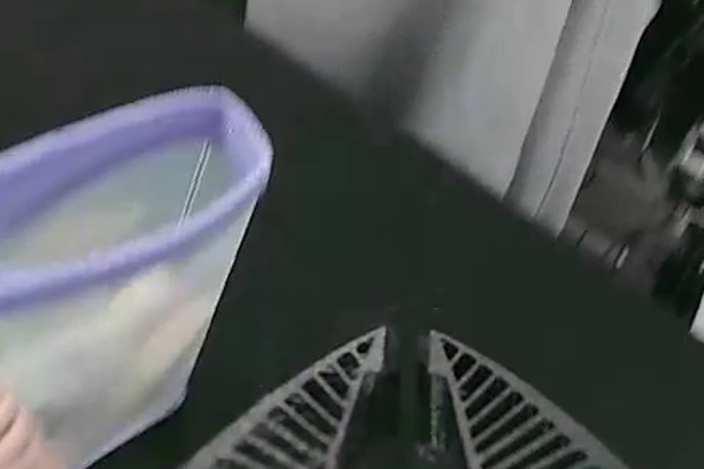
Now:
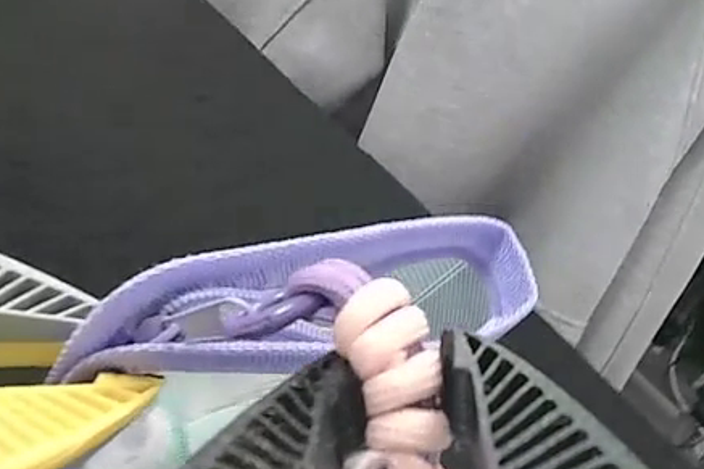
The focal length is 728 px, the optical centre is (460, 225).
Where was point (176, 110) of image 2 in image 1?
[20, 9]
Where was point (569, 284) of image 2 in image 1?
[496, 114]
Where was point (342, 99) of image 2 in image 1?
out of view
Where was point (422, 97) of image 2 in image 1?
out of view
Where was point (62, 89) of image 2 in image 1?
out of view
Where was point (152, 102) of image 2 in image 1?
out of view
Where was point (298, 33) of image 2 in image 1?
out of view
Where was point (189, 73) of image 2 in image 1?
out of view
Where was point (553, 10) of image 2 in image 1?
out of view
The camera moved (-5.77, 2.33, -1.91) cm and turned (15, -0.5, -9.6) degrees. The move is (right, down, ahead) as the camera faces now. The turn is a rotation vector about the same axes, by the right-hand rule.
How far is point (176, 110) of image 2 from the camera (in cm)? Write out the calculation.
Match in image 1: (20, 9)
Lens distortion: small
With the camera's turn undone = (20, 9) rotated by (-15, 0.5, 9.6) degrees = (76, 140)
Parallax in x = 76 − 176 = -100 px
Pixels from centre = 76 − 460 = -384 px
Depth = (focal length × move right − pixels from centre × move ahead) / parallax = (728 × (-5.77) − (-384) × (-1.91)) / (-100) = (-4200.56 − 733.44) / (-100) = -4934 / (-100) = 49.3 cm
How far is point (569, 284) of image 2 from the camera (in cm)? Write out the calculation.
Match in image 1: (496, 114)
Lens distortion: small
With the camera's turn undone = (496, 114) rotated by (-15, 0.5, 9.6) degrees = (504, 313)
Parallax in x = 504 − 569 = -65 px
Pixels from centre = 504 − 460 = 44 px
Depth = (focal length × move right − pixels from centre × move ahead) / parallax = (728 × (-5.77) − 44 × (-1.91)) / (-65) = (-4200.56 − (-84.04)) / (-65) = -4116.52 / (-65) = 63.3 cm
